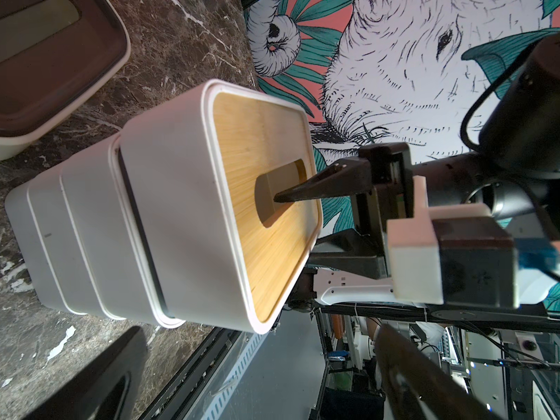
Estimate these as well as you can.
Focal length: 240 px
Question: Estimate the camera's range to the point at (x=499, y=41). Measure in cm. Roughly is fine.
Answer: 57 cm

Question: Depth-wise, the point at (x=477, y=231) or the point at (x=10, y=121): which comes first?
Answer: The point at (x=477, y=231)

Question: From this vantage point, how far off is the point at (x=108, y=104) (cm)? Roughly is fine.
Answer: 29 cm

